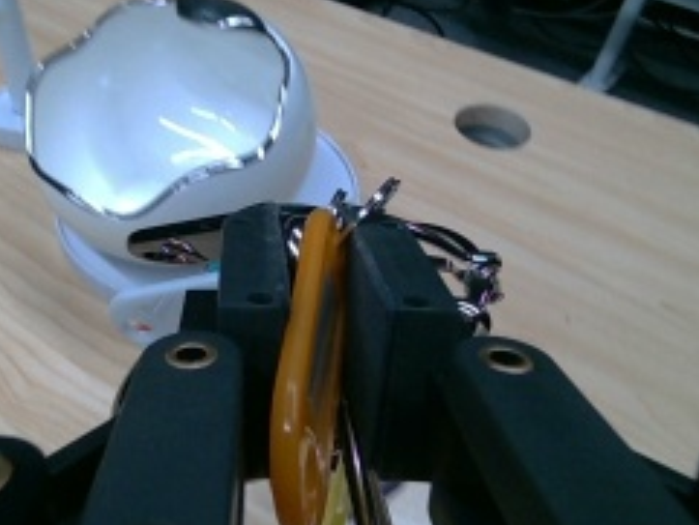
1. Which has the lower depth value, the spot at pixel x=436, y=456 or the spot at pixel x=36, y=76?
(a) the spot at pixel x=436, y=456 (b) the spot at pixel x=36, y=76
(a)
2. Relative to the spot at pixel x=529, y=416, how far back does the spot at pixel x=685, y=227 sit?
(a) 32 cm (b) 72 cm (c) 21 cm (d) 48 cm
(a)
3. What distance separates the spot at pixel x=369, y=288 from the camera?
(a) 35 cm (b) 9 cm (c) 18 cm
(b)
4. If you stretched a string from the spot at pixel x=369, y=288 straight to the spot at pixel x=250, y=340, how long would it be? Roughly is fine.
2 cm
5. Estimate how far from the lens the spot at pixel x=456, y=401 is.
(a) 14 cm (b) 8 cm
(b)
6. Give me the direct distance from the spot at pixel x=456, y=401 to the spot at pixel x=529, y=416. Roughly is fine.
1 cm
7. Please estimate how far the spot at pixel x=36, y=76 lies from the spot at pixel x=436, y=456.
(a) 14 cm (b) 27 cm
(b)
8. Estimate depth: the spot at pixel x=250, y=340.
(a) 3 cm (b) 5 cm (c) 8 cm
(c)
